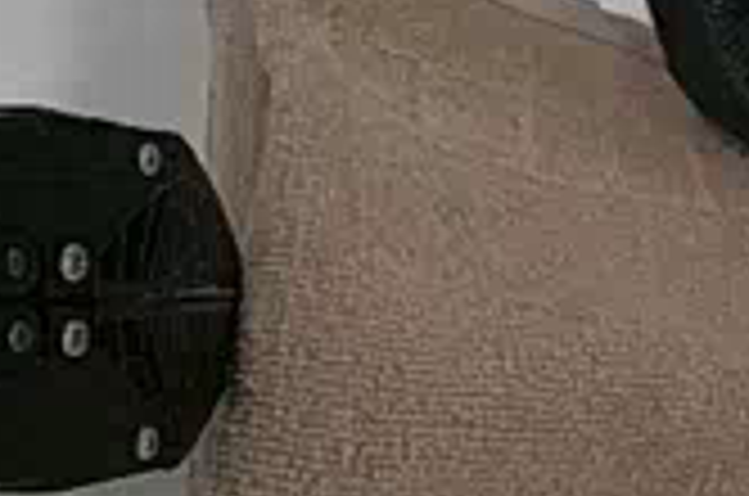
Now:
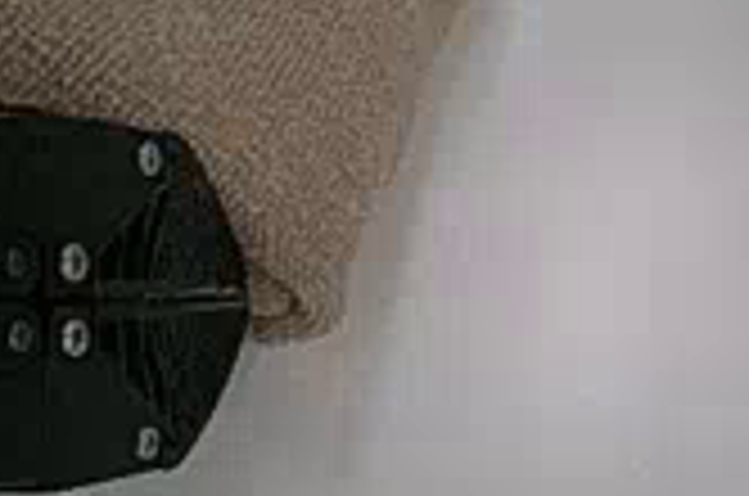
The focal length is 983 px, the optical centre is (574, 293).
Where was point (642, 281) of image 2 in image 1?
out of view
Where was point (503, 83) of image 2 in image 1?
out of view
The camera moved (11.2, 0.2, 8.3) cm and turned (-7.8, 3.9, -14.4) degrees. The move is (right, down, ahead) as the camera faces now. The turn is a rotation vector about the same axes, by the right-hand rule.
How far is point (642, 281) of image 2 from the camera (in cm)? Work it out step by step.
Match in image 1: out of view, so can't triangulate
Estimated depth ≈ 30.6 cm
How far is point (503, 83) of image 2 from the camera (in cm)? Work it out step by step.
Match in image 1: out of view, so can't triangulate
Estimated depth ≈ 30.5 cm
